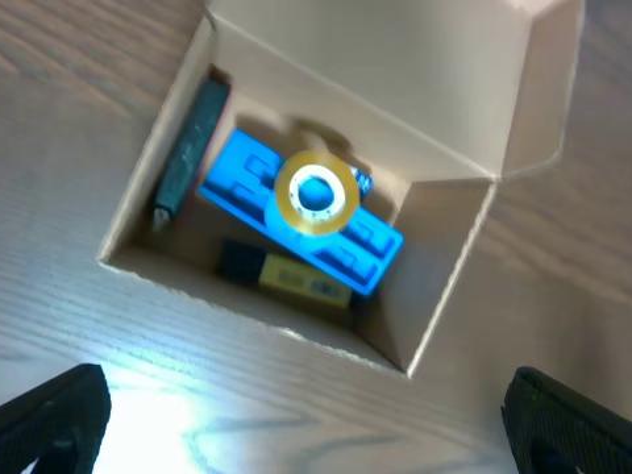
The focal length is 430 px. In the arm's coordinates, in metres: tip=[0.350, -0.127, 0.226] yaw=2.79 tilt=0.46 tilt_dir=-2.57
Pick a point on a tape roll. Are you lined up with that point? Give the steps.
Tape roll: pixel (316, 169)
Spot straight below the gripper: (212, 253)
Offset right in the picture ≈ 0.062 m
Offset up in the picture ≈ 0.061 m
Picture right, in the arm's axes = (cos(yaw), sin(yaw)) = (cos(2.79), sin(2.79)) = (-0.939, 0.344)
Picture up, in the arm's axes = (-sin(yaw), cos(yaw)) = (-0.344, -0.939)
Move = offset right × picture right + offset up × picture up = 0.062 × (-0.939, 0.344) + 0.061 × (-0.344, -0.939) = (-0.079, -0.036) m
Goal = tip + move = (0.350, -0.127) + (-0.079, -0.036) = (0.271, -0.163) m
Distance to move = √((-0.079)² + (-0.036)²) = 0.087 m
Lined up (within 0.02 m)? 0.087 ≥ 0.02, so no
